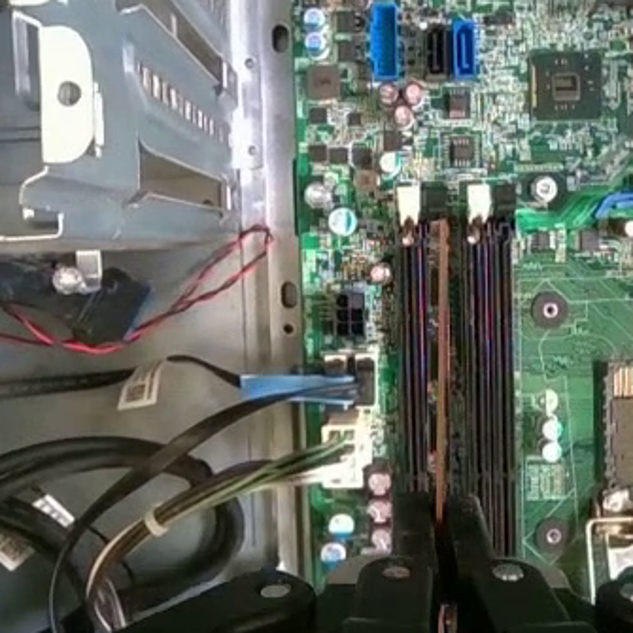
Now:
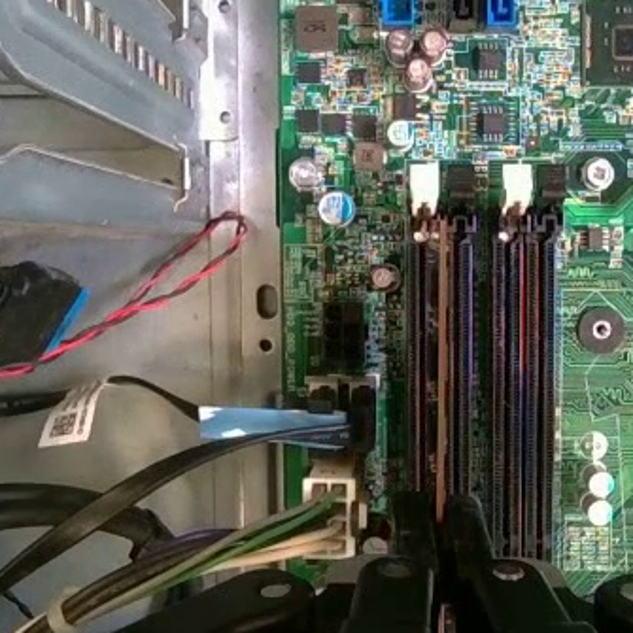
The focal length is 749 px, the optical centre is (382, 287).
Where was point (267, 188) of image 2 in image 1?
[287, 205]
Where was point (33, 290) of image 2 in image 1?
[119, 288]
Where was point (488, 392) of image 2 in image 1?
[463, 360]
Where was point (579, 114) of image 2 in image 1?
[528, 143]
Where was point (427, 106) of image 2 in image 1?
[411, 140]
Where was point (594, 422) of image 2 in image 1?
[547, 382]
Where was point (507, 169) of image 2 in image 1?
[470, 188]
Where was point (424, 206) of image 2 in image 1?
[409, 218]
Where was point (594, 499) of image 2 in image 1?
[547, 442]
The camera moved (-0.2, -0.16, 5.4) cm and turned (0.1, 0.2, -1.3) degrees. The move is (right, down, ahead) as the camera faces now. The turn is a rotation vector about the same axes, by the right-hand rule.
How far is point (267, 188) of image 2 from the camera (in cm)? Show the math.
Same point in image 1: (287, 205)
Lens distortion: small
Without the rotation = (287, 205) rotated by (-0.1, -0.2, 1.3) degrees = (286, 204)
Shift in x = 286 - 267 = 19 px
Pixels from centre = 286 - 382 = -96 px
Depth = (focal length * move right - pixels from centre * move ahead) / shift = (749 * (-0.2) - (-96) * 5.4) / 19 = (-149.8 - (-518.4)) / 19 = 368.6 / 19 = 19.4 cm
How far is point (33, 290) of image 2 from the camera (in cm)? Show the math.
Same point in image 1: (119, 288)
Lens distortion: small
Without the rotation = (119, 288) rotated by (-0.1, -0.2, 1.3) degrees = (116, 283)
Shift in x = 116 - 33 = 83 px
Pixels from centre = 116 - 382 = -266 px
Depth = (focal length * move right - pixels from centre * move ahead) / shift = (749 * (-0.2) - (-266) * 5.4) / 83 = (-149.8 - (-1436.4)) / 83 = 1286.6 / 83 = 15.5 cm
